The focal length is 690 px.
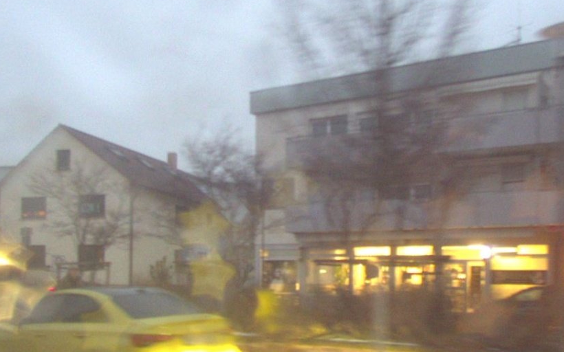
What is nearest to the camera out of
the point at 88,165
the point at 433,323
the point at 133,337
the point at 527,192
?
the point at 133,337

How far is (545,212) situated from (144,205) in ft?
70.1

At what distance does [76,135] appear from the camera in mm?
39031

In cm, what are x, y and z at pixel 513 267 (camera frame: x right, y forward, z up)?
(876, 2624, -338)

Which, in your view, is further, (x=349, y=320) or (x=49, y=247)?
(x=49, y=247)

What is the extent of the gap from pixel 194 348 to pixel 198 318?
0.41m

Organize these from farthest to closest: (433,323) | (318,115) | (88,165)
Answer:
(88,165)
(433,323)
(318,115)

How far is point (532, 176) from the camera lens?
86.4 feet

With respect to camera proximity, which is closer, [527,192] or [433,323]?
[433,323]

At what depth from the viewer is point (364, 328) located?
43.8ft

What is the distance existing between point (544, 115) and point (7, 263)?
20.6m

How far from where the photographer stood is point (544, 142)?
81.2 ft

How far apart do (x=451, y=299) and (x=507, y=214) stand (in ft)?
49.0

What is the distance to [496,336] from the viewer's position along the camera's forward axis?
10.8m

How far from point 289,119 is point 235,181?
977cm

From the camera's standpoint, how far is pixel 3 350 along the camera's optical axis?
8.98 metres

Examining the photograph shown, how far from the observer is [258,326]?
12.9m

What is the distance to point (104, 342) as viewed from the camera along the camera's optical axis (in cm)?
767

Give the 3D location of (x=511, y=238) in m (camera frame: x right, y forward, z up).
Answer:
(8.30, 25.17, -2.25)

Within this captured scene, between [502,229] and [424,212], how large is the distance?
2939 mm

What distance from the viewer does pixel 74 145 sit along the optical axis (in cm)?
3774

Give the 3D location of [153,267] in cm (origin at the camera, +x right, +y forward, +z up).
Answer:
(-733, 3830, -501)
